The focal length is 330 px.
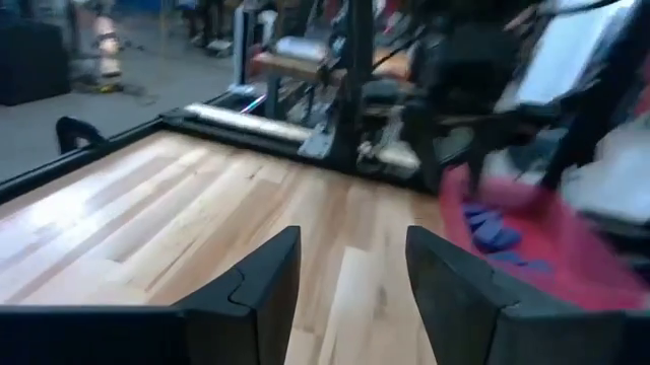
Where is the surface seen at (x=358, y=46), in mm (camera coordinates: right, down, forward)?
(51, -232, 547)

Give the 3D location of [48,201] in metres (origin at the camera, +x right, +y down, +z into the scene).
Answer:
(-0.352, 0.020, 0.411)

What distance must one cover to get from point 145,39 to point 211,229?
5.470 metres

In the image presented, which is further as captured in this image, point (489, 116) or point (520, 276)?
point (520, 276)

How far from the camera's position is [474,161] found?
30.8cm

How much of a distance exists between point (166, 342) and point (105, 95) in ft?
12.495

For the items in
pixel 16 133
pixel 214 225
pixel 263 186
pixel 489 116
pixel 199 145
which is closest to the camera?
pixel 489 116

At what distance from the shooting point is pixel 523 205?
57.0 centimetres

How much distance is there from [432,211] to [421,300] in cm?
48.2

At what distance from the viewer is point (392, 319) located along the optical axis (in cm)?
34.1

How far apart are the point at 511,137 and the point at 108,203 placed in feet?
1.594

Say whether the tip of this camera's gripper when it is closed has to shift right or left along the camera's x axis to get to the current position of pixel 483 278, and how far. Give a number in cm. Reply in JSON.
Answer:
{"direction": "right", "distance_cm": 2.3}

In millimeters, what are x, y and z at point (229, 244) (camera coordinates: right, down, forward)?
(-119, 72, 398)

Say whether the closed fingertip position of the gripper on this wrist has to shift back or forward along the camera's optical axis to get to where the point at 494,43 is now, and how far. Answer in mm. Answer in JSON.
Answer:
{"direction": "forward", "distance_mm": 167}

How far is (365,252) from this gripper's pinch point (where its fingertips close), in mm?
328

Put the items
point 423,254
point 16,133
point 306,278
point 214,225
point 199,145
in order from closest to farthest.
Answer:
1. point 423,254
2. point 306,278
3. point 214,225
4. point 199,145
5. point 16,133

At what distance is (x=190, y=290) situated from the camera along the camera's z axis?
0.331 metres

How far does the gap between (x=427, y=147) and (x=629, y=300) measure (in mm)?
266

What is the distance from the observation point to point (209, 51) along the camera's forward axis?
523.7 cm

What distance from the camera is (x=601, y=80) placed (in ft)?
1.541

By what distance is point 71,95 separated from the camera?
9.715 feet

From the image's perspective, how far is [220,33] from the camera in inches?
199.91

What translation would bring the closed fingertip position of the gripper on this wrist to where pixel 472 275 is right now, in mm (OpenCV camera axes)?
(22, 1, -38)

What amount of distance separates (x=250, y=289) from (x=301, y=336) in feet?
0.888

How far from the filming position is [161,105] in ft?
10.197

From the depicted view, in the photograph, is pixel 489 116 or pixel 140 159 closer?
pixel 489 116

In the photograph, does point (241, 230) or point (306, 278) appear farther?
point (241, 230)
